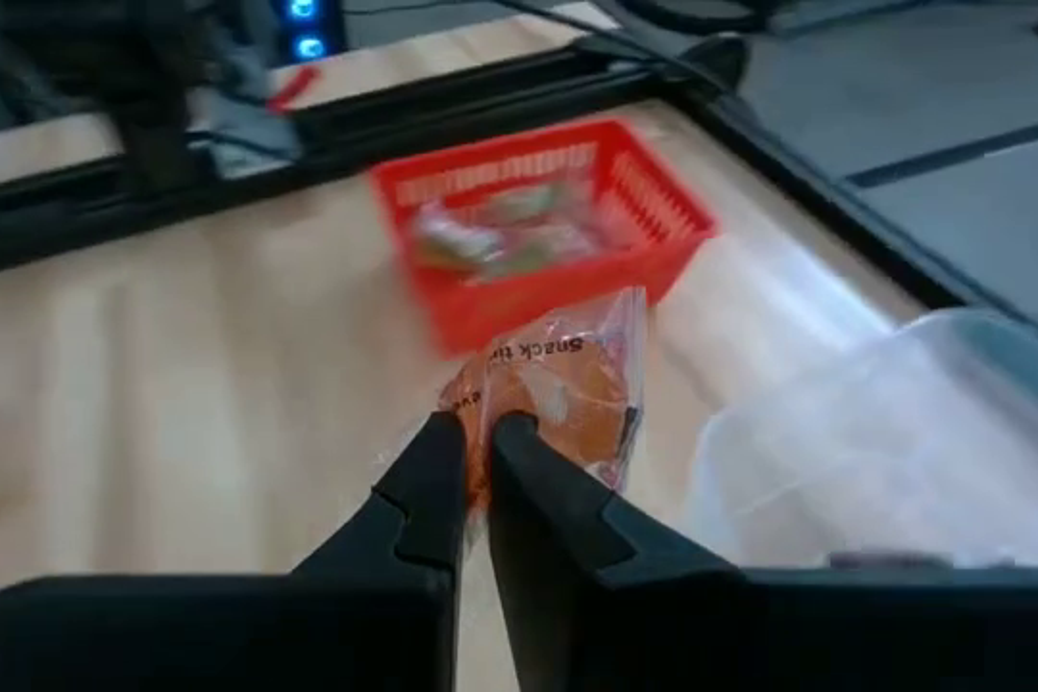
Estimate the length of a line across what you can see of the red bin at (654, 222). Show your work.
True span ≈ 15.0 cm
Edge pixels: (402, 263), (685, 190)
Span in pixels = √((685 − 402)² + (263 − 190)²) = 292 px
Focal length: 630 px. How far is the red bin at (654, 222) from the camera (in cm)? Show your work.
Depth = focal length × true span ÷ span in pixels = 630 × 15.0 ÷ 292 = 32.4 cm
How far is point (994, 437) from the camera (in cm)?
27.7
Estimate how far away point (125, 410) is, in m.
0.319
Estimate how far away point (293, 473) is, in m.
0.289
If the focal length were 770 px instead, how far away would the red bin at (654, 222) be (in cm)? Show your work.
Depth = focal length × true span ÷ span in pixels = 770 × 15.0 ÷ 292 = 39.6 cm
